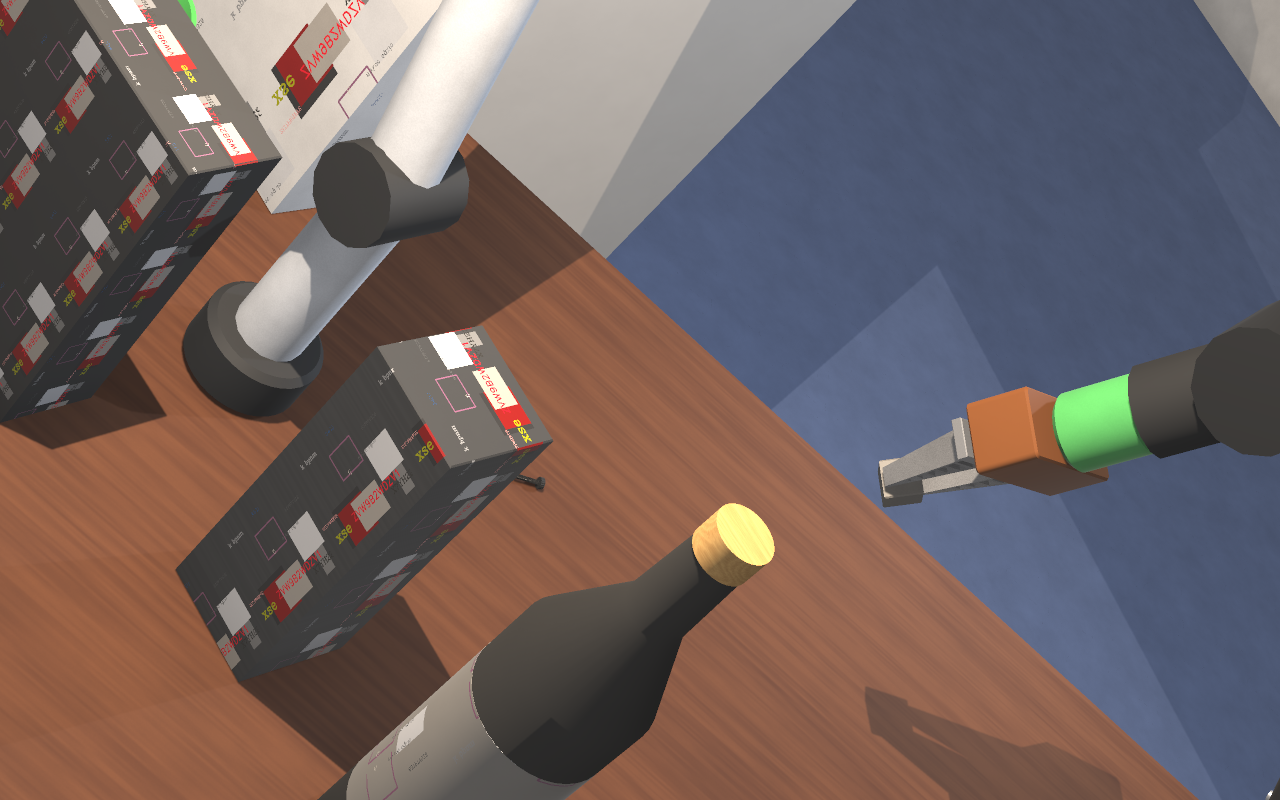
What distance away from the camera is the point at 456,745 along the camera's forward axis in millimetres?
1065

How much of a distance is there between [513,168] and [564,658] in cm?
158.6

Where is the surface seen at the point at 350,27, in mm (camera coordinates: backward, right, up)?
(-1326, -160, 206)

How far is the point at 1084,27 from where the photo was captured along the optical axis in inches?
156.91

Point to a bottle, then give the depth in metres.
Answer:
(562, 681), 1.025 metres

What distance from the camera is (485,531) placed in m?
1.348

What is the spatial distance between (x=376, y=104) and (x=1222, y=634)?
2088mm

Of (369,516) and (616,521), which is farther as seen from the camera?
(616,521)

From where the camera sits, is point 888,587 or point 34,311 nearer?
point 34,311

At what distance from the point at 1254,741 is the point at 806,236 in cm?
86.3

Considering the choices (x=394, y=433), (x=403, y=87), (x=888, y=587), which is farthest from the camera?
(x=888, y=587)

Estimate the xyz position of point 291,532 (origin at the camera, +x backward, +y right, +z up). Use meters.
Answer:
(-1.137, -0.165, -0.063)

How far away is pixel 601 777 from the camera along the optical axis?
1.293 metres

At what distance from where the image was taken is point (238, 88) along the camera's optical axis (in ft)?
4.566

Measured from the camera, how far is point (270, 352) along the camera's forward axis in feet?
4.161

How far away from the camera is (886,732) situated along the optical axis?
1458mm

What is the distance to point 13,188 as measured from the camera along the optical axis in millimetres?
1138

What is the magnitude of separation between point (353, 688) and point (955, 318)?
2083 millimetres
